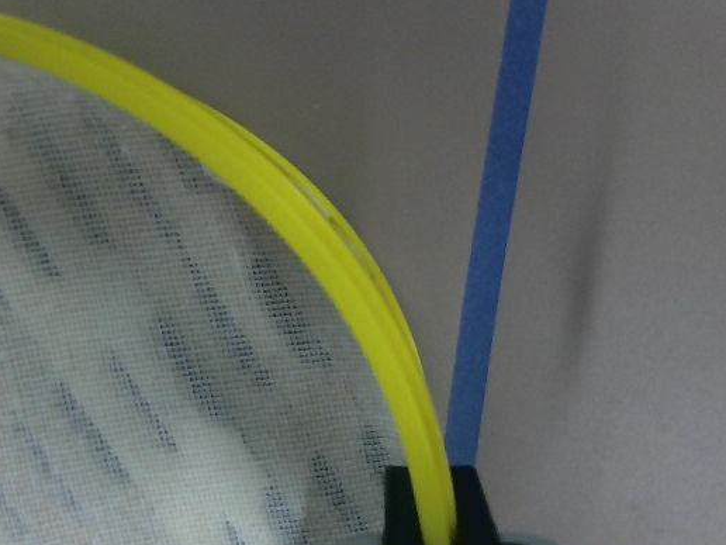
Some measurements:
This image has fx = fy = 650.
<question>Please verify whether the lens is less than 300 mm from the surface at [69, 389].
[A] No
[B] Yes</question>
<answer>B</answer>
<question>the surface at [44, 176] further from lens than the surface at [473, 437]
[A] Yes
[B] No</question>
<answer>B</answer>
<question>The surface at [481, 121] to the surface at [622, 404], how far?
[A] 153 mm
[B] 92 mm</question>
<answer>B</answer>
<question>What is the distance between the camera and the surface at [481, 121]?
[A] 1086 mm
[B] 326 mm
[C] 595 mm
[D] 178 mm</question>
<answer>D</answer>
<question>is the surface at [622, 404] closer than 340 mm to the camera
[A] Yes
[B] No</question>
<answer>A</answer>
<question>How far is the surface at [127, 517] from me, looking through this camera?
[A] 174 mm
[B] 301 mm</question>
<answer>A</answer>
